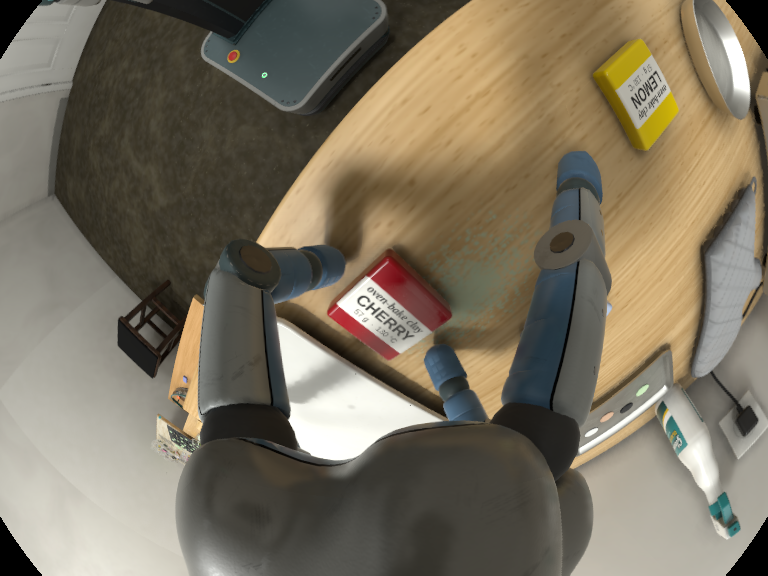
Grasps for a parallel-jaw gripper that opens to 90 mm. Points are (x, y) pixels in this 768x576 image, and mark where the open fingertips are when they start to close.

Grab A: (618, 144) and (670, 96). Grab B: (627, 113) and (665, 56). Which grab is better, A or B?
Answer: A

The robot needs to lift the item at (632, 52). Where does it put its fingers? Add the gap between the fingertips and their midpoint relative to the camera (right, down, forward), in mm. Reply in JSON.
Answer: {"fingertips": [[600, 39], [659, 142]], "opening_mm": 77, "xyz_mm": [152, -118, 79]}

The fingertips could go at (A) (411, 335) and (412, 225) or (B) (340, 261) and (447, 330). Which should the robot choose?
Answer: B

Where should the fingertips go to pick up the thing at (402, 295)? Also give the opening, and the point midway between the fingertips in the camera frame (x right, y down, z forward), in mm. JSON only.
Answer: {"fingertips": [[341, 264], [429, 339]], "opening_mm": 77, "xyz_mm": [3, 11, 165]}

